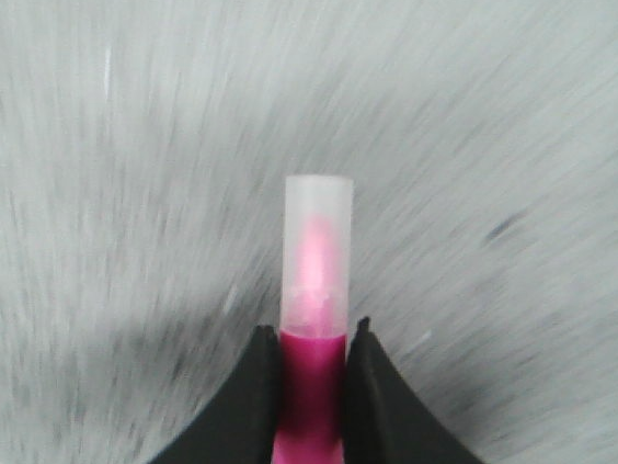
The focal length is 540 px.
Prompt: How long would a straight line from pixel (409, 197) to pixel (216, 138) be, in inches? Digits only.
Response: 2.9

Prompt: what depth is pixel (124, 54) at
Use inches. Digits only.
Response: 7.9

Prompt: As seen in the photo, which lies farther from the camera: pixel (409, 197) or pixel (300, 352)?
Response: pixel (409, 197)

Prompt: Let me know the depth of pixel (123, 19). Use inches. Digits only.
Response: 8.0

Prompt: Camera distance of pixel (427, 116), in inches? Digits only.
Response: 7.9

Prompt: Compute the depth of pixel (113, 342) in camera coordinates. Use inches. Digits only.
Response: 7.2

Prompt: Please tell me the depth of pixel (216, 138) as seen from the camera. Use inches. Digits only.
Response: 7.8

